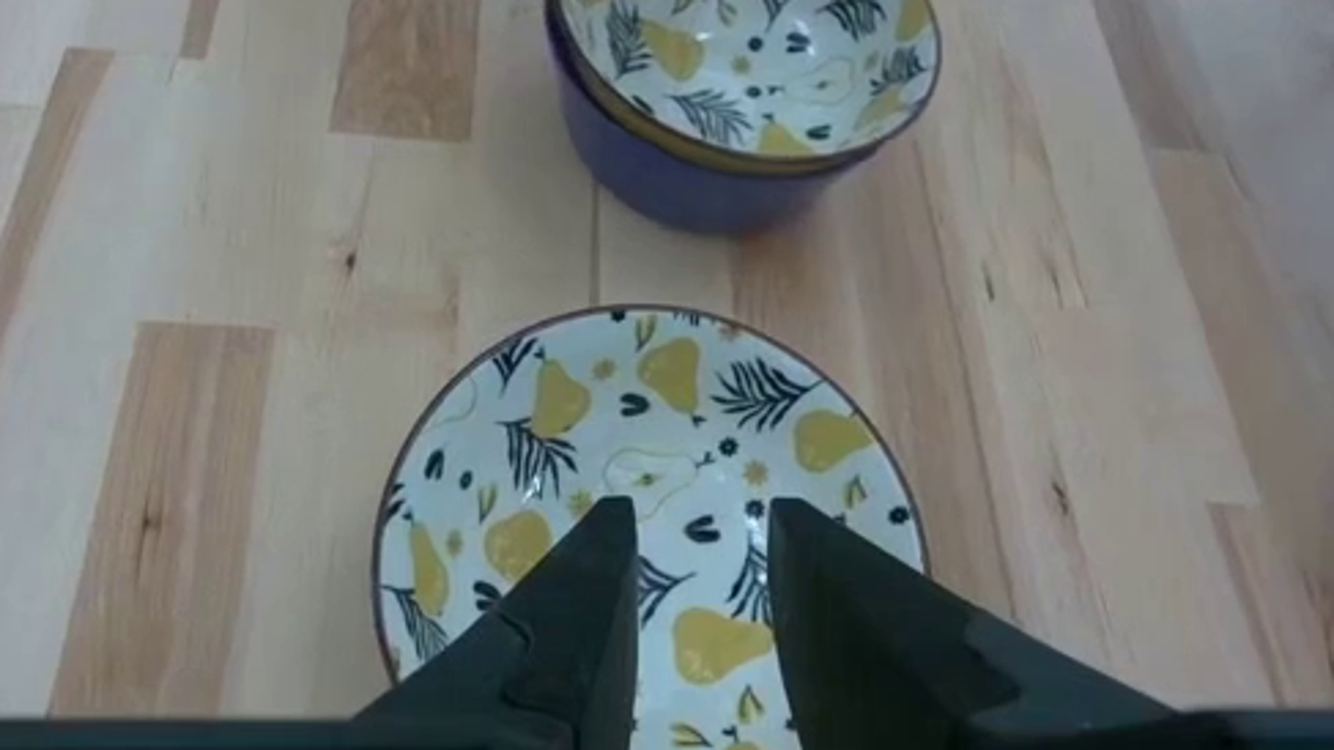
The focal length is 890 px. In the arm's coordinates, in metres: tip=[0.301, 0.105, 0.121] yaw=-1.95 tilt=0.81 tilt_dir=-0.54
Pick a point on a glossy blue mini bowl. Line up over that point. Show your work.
Glossy blue mini bowl: pixel (702, 201)
Where the gripper would land: (569, 667)
Error right in the picture ~ 0.037 m
Error up in the picture ~ 0.137 m
Picture right, in the arm's axes = (cos(yaw), sin(yaw)) = (cos(-1.95), sin(-1.95)) = (-0.370, -0.929)
Picture up, in the arm's axes = (-sin(yaw), cos(yaw)) = (0.929, -0.370)
Move = error right * picture right + error up * picture up = 0.037 * (-0.370, -0.929) + 0.137 * (0.929, -0.370) = (0.114, -0.085) m
Goal = tip + move = (0.301, 0.105) + (0.114, -0.085) = (0.415, 0.020) m
Length of the move = sqrt(0.114**2 + (-0.085)**2) = 0.142 m
Lined up before the move (within 0.02 m)? 0.142 >= 0.02, so no
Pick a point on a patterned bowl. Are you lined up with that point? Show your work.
Patterned bowl: pixel (751, 17)
Where the gripper would land: (569, 667)
Error right in the picture ~ 0.055 m
Error up in the picture ~ 0.213 m
Picture right, in the arm's axes = (cos(yaw), sin(yaw)) = (cos(-1.95), sin(-1.95)) = (-0.370, -0.929)
Picture up, in the arm's axes = (-sin(yaw), cos(yaw)) = (0.929, -0.370)
Move = error right * picture right + error up * picture up = 0.055 * (-0.370, -0.929) + 0.213 * (0.929, -0.370) = (0.178, -0.130) m
Goal = tip + move = (0.301, 0.105) + (0.178, -0.130) = (0.479, -0.025) m
Length of the move = sqrt(0.178**2 + (-0.130)**2) = 0.220 m
Lined up (within 0.02 m)? 0.220 >= 0.02, so no
